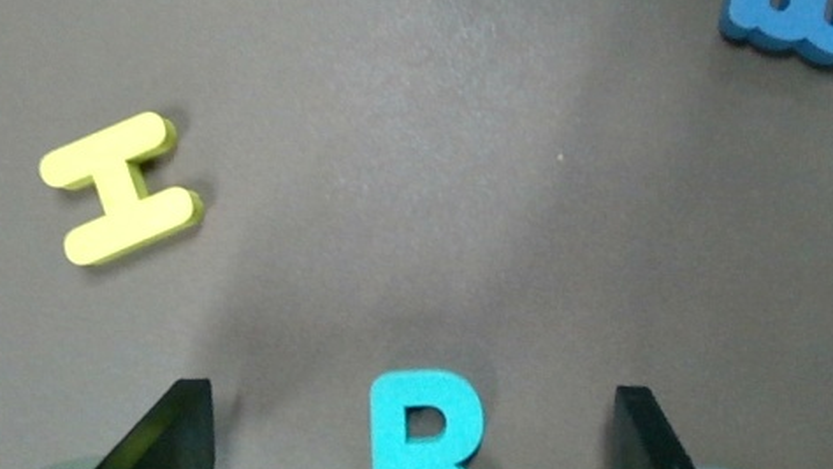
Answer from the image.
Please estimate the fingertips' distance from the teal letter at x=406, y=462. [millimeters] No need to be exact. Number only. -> 15
